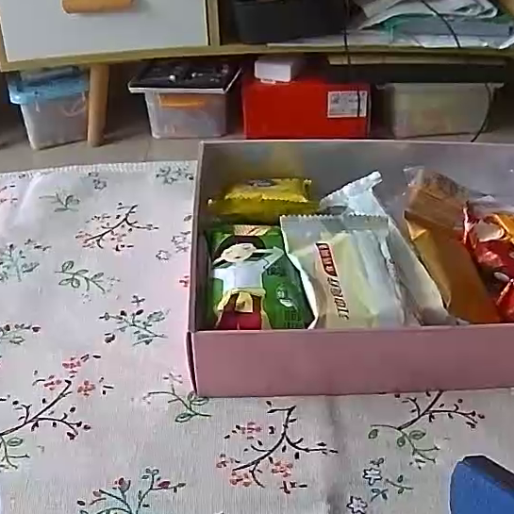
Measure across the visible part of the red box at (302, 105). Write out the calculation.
Actual span: about 22.4 cm
Endpoints: (241, 105), (371, 105)
Span in pixels = 371 - 241 = 130 px
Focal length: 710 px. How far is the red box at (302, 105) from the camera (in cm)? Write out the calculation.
Distance = focal length * actual span / span in pixels = 710 * 22.4 / 130 = 122.3 cm
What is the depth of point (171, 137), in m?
1.258
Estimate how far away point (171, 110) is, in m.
1.218
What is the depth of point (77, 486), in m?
0.309
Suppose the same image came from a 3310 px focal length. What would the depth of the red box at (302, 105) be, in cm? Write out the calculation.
Distance = focal length * actual span / span in pixels = 3310 * 22.4 / 130 = 570.3 cm
